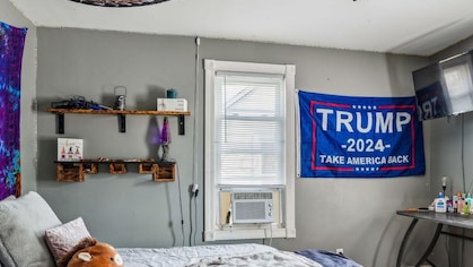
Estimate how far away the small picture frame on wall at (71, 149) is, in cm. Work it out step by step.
Edges: (56, 149), (83, 149)
Physical size ≈ 23.3 cm
Size in pixels = 83 - 56 = 27 px
Focal length ≈ 360 px
Distance = focal length × physical size / size in pixels = 360 × 23.3 / 27 = 310.7 cm
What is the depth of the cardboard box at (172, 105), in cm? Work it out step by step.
Edges: (156, 104), (188, 105)
Physical size ≈ 28.9 cm
Size in pixels = √((188 - 156)² + (105 - 104)²) = 32 px
Distance = focal length × physical size / size in pixels = 360 × 28.9 / 32 = 325.1 cm
